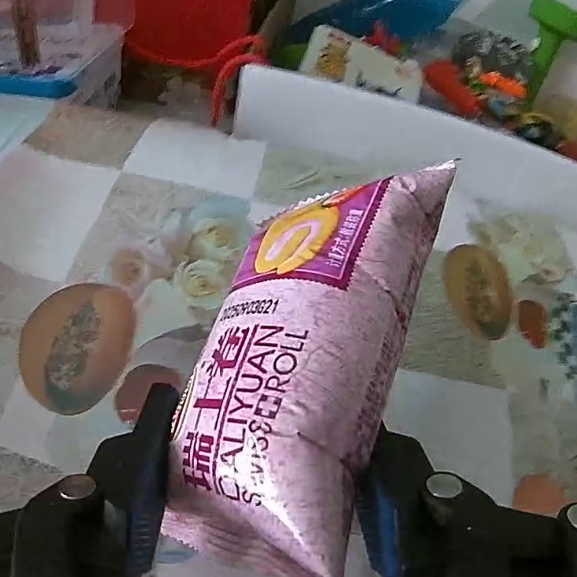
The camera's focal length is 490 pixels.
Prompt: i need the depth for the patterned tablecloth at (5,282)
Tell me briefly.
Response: The patterned tablecloth sits about 173 mm away.

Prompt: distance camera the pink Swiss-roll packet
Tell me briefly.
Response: About 87 mm from the camera.

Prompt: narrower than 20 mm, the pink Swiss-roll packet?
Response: nope

